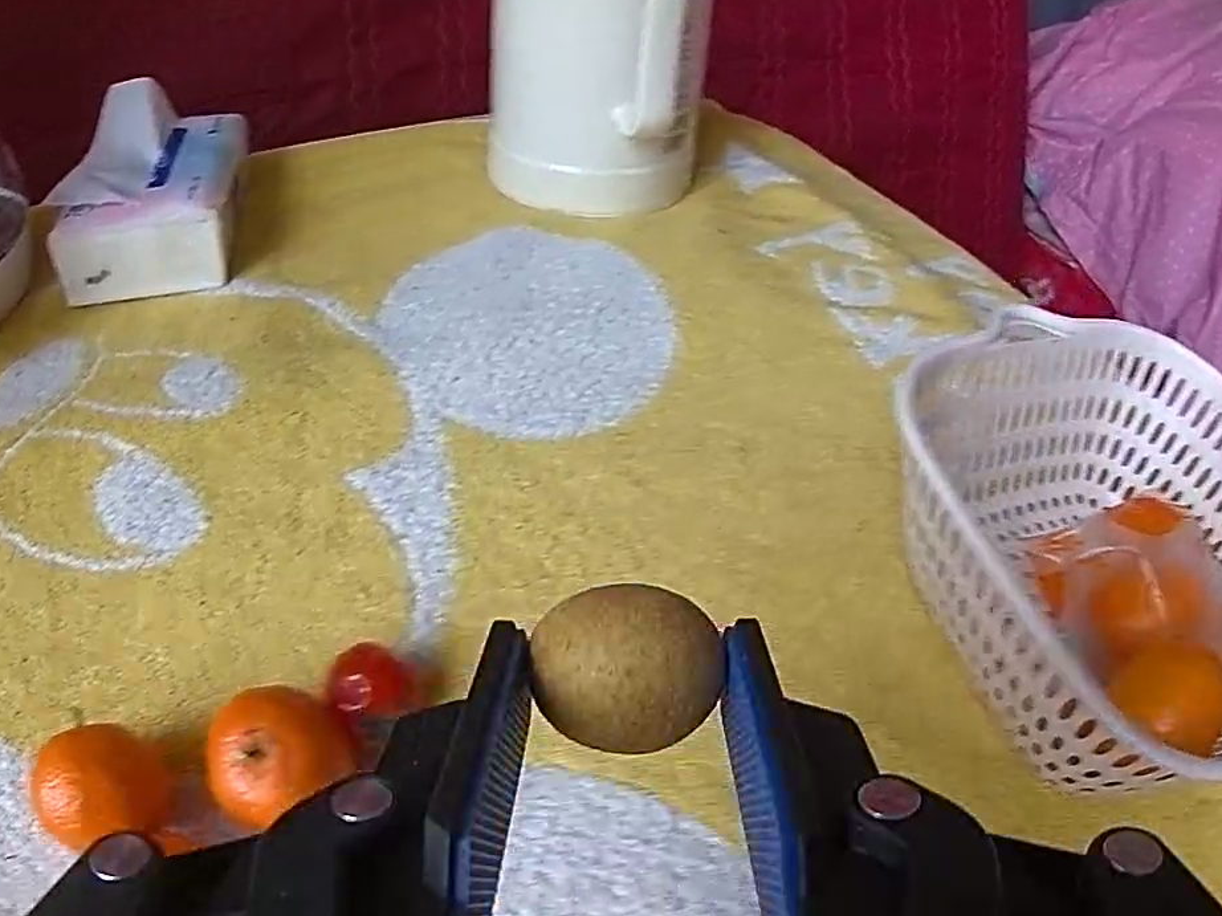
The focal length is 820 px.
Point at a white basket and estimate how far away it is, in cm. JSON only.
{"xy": [978, 411], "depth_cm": 26.2}
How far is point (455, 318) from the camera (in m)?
0.35
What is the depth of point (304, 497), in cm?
27.4
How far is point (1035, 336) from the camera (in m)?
0.27
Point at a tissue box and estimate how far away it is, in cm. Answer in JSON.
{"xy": [143, 212], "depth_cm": 33.3}
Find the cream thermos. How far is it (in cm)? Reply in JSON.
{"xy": [601, 0], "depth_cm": 36.4}
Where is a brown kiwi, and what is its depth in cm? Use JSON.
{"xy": [627, 689], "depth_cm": 10.8}
